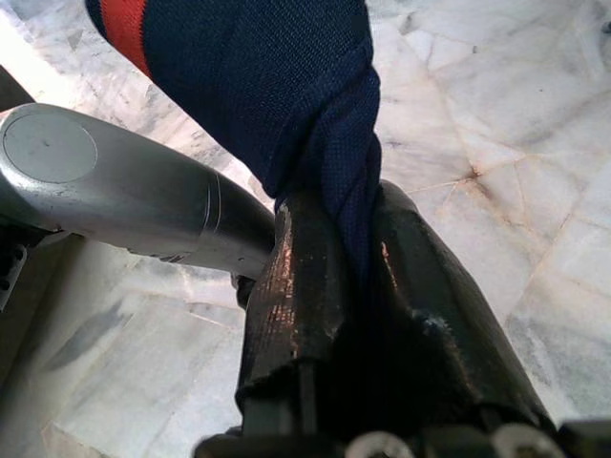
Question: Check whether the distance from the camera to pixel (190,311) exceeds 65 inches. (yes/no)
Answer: No.

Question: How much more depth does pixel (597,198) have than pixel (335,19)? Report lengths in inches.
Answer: 29.0

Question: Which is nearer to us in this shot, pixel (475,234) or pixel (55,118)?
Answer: pixel (55,118)

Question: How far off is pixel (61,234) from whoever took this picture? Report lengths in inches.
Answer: 10.8

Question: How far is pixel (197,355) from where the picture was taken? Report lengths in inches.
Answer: 32.0

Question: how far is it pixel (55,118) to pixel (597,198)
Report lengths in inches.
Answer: 37.4

